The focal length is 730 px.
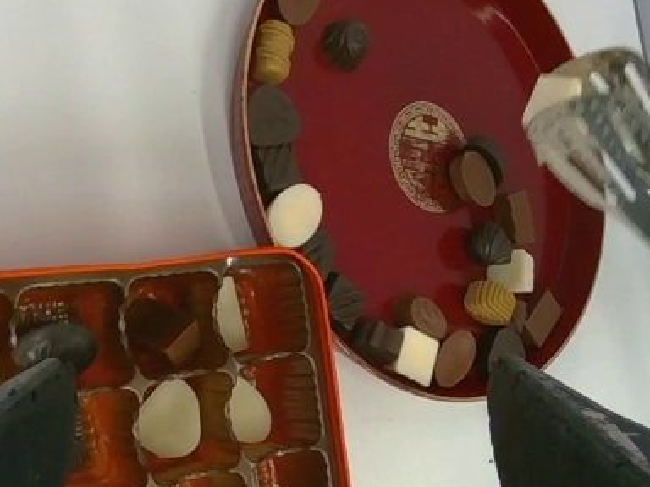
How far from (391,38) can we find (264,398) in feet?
0.804

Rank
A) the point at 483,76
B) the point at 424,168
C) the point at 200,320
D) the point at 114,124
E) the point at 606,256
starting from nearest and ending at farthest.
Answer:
the point at 200,320 → the point at 114,124 → the point at 424,168 → the point at 483,76 → the point at 606,256

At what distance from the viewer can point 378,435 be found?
41.4 cm

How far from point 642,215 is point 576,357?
9.54 inches

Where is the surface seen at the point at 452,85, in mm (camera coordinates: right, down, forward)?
(83, -103, 488)

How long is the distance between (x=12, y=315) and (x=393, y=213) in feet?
0.777

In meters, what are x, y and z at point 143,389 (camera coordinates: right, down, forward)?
(-0.076, 0.061, 0.301)

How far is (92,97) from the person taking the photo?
1.117ft

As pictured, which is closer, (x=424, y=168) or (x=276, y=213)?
(x=276, y=213)

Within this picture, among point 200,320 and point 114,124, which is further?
point 114,124

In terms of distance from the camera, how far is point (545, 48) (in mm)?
533

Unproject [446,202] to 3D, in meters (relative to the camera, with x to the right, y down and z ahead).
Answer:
(0.075, -0.025, 0.466)

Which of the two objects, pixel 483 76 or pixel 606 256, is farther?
pixel 606 256

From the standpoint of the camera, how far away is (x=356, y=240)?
1.369 feet

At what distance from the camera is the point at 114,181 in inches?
13.44

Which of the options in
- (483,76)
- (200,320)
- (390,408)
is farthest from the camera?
(483,76)

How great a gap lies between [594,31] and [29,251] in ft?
1.596

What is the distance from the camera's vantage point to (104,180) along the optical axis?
338 mm

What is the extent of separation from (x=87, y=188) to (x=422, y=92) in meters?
0.229

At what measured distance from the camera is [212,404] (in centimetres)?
32.1

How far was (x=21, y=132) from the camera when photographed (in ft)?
1.044

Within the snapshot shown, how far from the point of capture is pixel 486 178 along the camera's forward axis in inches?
18.50

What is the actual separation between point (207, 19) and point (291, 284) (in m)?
0.152
